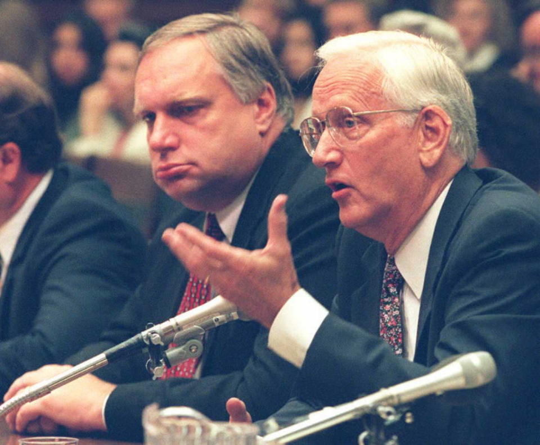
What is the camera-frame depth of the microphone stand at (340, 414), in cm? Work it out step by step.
Opposite edges: (258, 437), (406, 403)
True size parallel to the image plane ≈ 22.5 cm
Size in pixels = √((406 − 258)² + (437 − 403)²) = 152 px
Focal length ≈ 2100 px
Depth = focal length × true size ÷ size in pixels = 2100 × 22.5 ÷ 152 = 310.9 cm
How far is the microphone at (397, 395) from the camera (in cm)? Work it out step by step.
Opposite edges: (262, 438), (496, 367)
True size parallel to the image plane ≈ 36.2 cm
Size in pixels = √((496 − 262)² + (438 − 367)²) = 245 px
Depth = focal length × true size ÷ size in pixels = 2100 × 36.2 ÷ 245 = 310.3 cm
